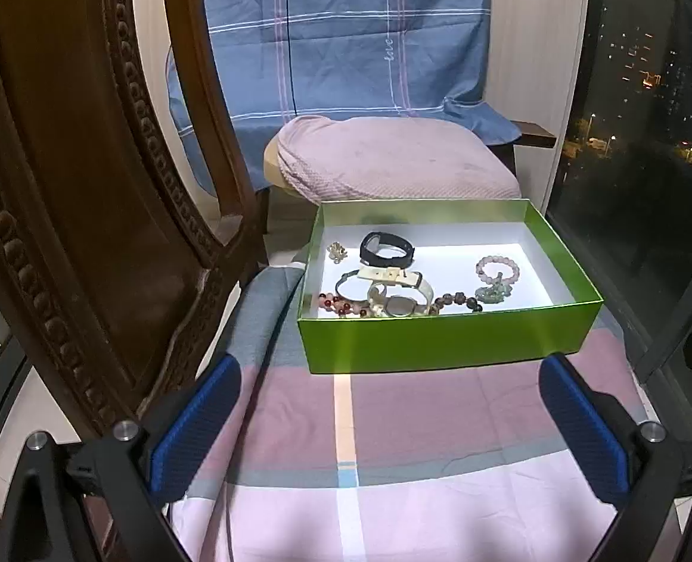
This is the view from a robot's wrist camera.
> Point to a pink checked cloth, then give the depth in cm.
(388, 468), 25.6 cm
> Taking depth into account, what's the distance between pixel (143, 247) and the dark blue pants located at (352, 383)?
I don't see the dark blue pants anywhere in the frame.
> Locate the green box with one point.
(448, 340)
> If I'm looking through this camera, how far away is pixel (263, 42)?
Roughly 84.4 cm.
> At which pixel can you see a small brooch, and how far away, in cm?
(336, 252), 46.1 cm
